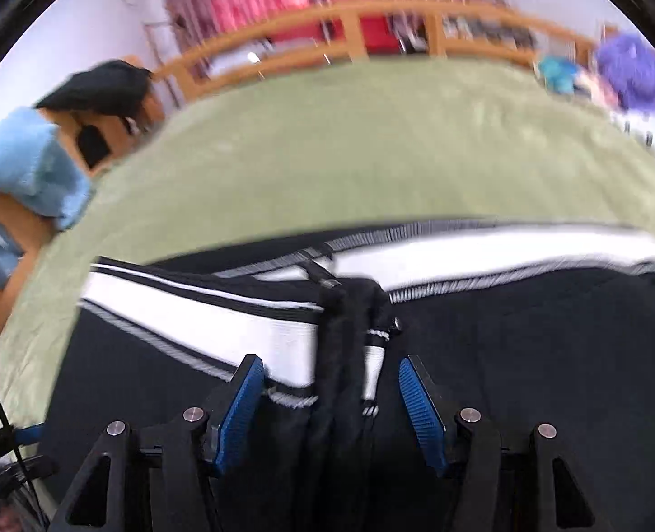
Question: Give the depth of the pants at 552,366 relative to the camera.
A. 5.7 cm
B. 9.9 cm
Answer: B

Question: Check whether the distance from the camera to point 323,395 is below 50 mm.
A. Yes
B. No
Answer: B

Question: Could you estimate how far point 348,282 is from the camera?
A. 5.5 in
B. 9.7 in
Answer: A

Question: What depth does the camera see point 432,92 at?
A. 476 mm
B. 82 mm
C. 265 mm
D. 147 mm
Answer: A

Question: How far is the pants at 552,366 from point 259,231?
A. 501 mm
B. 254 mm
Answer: B

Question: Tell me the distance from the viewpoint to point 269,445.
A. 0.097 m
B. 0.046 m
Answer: A

